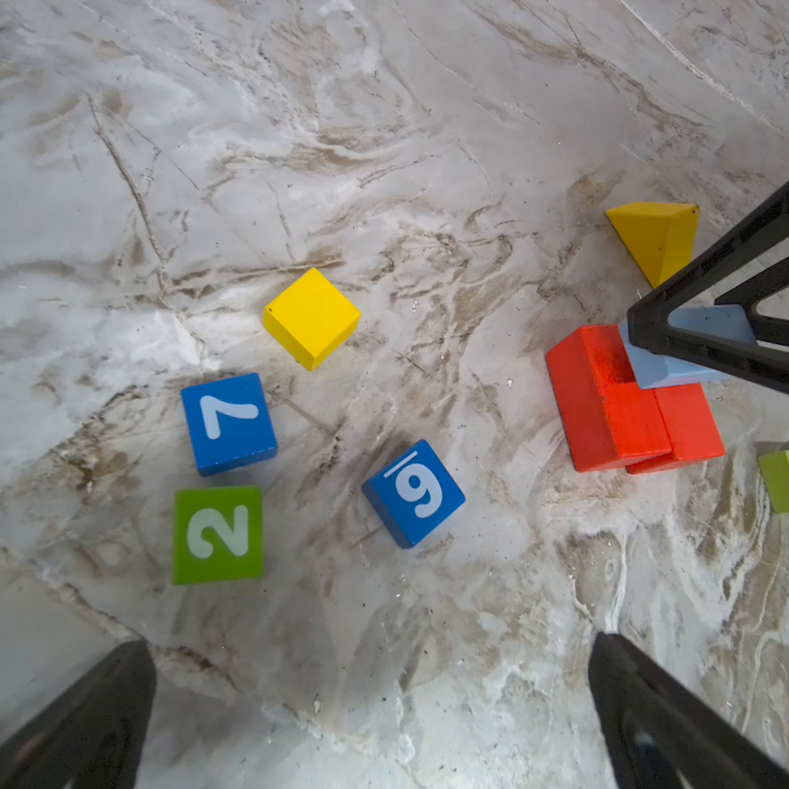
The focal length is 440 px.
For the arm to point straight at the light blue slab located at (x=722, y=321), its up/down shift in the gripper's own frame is 3 cm up.
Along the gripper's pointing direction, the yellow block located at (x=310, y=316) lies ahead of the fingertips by 13 cm.
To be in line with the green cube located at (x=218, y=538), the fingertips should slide 5 cm left.
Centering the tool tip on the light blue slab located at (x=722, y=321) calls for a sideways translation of 15 cm right.
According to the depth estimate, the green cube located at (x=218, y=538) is 15 cm from the camera.
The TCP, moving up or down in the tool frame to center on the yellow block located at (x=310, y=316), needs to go 4 cm up.
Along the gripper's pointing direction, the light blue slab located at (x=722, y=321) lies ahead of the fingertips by 13 cm.
